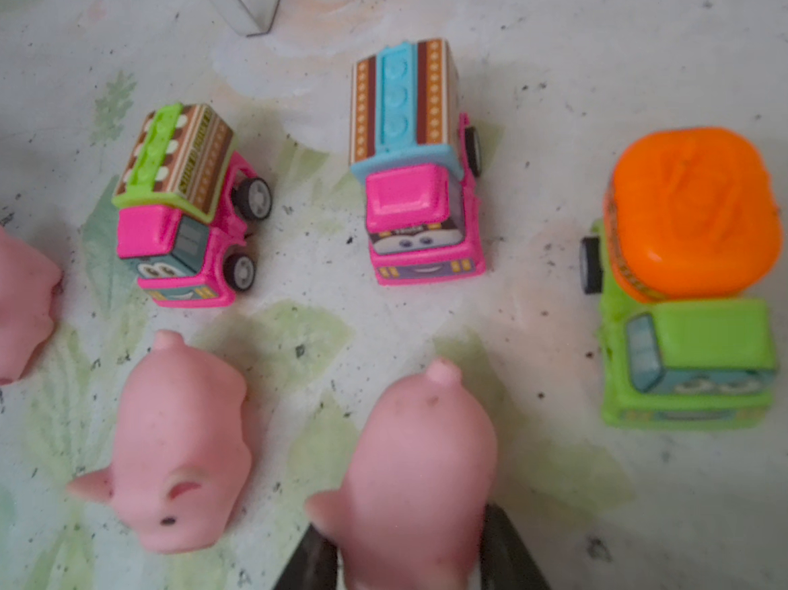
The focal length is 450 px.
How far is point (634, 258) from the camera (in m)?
0.079
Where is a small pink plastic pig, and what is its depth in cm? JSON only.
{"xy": [400, 519], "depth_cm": 8.2}
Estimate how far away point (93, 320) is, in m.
0.158
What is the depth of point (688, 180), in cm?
7.8
